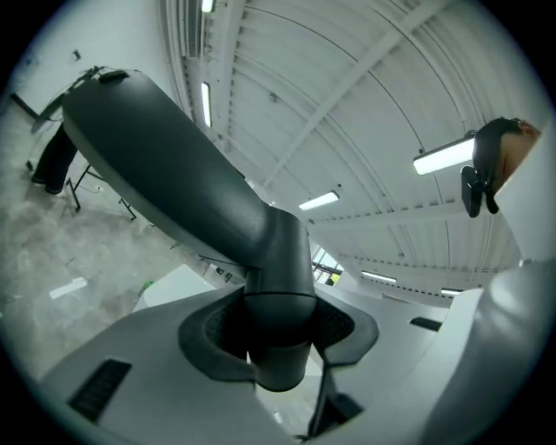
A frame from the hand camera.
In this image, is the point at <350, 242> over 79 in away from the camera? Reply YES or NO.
YES
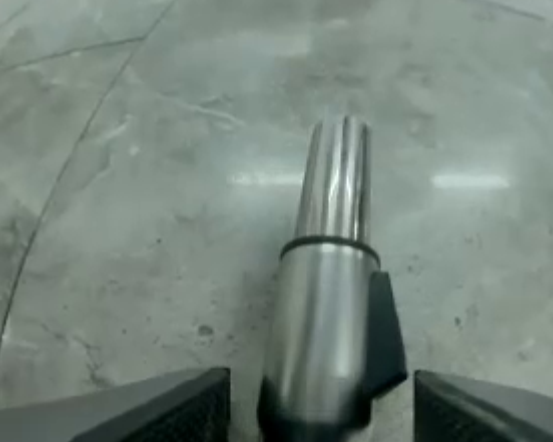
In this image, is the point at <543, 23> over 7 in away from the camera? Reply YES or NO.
YES
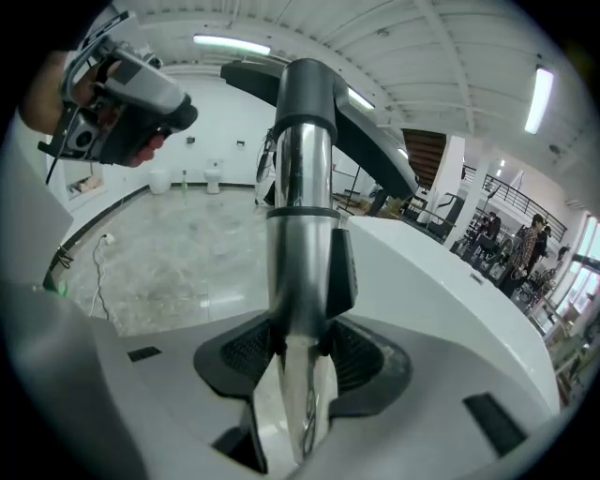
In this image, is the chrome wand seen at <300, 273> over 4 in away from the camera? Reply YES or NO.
NO
